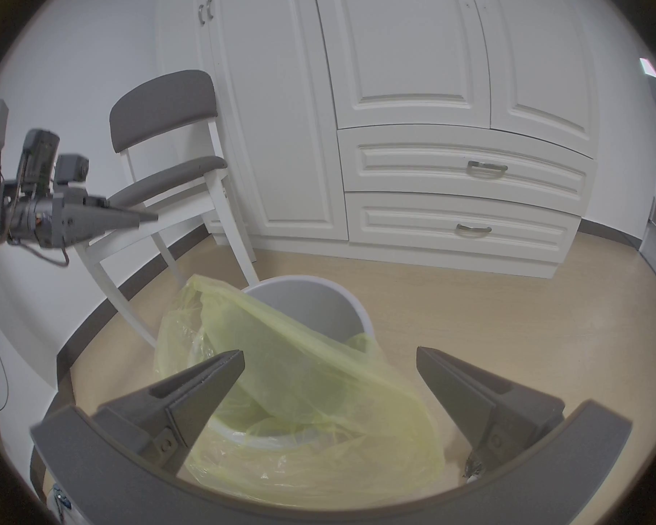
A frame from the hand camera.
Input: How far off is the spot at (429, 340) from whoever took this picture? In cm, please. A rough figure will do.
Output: 41cm.
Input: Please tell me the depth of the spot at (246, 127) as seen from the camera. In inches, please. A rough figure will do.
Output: 20in.
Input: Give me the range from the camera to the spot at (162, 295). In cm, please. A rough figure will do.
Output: 68cm.
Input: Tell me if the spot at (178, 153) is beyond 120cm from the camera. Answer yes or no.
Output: No.
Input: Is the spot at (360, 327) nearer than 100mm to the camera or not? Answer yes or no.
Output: No.
